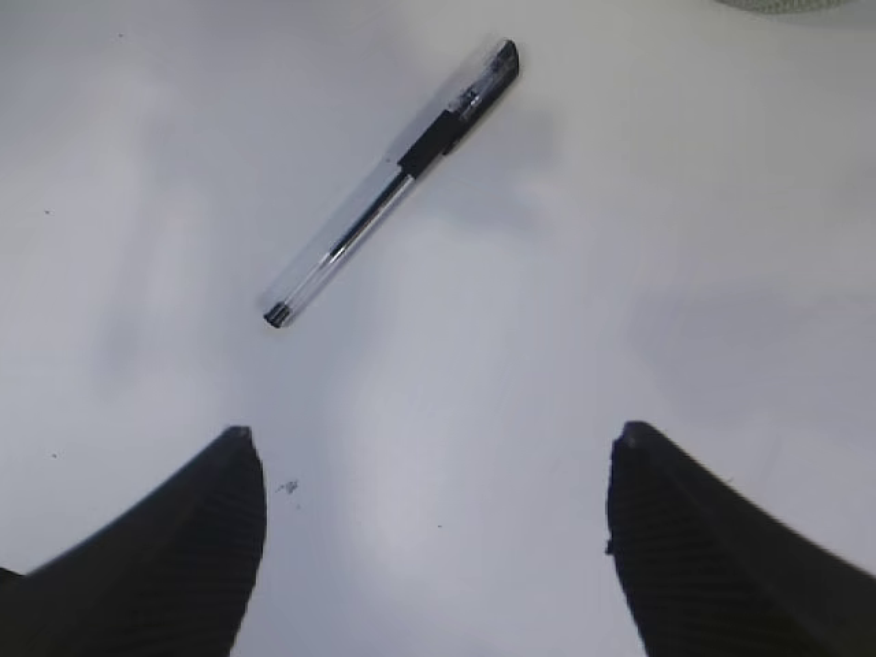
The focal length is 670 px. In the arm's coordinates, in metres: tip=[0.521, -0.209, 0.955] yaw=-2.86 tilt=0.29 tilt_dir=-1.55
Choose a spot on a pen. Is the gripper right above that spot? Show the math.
Pen: pixel (393, 182)
Going straight down, the gripper lands at: (397, 307)
Offset right in the image ≈ -0.001 m
Offset up in the image ≈ 0.051 m
Image right, in the arm's axes = (cos(yaw), sin(yaw)) = (cos(-2.86), sin(-2.86)) = (-0.961, -0.278)
Image up, in the arm's axes = (-sin(yaw), cos(yaw)) = (0.278, -0.961)
Move = offset right × image right + offset up × image up = -0.001 × (-0.961, -0.278) + 0.051 × (0.278, -0.961) = (0.015, -0.049) m
Target = tip + move = (0.521, -0.209) + (0.015, -0.049) = (0.536, -0.258) m
Length of the move = √(0.015² + (-0.049)²) = 0.051 m
Lined up (within 0.02 m)? 0.051 ≥ 0.02, so no
